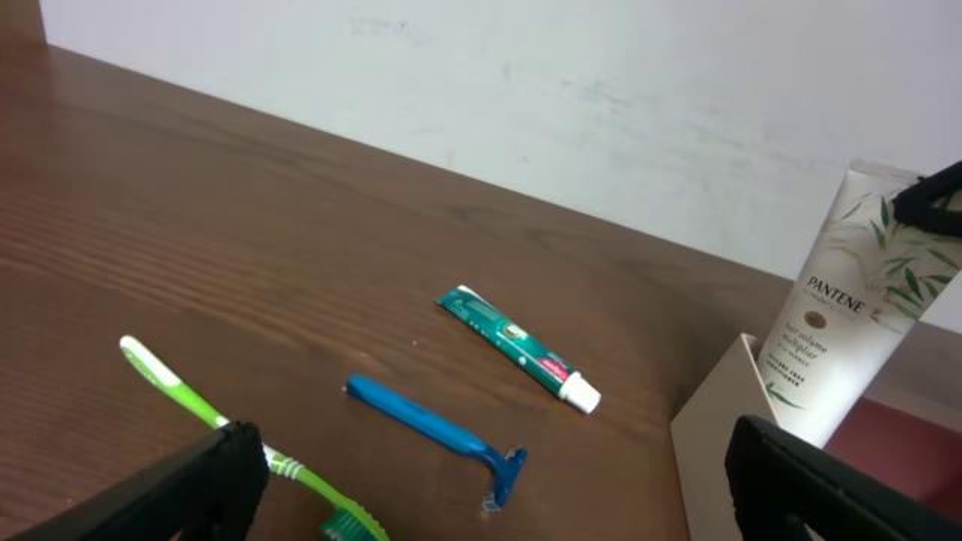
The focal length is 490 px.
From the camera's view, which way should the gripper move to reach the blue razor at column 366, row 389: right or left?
Left

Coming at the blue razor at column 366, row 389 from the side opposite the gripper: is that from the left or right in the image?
Left

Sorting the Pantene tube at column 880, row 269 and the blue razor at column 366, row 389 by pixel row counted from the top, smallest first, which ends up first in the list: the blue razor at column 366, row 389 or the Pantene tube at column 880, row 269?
The Pantene tube

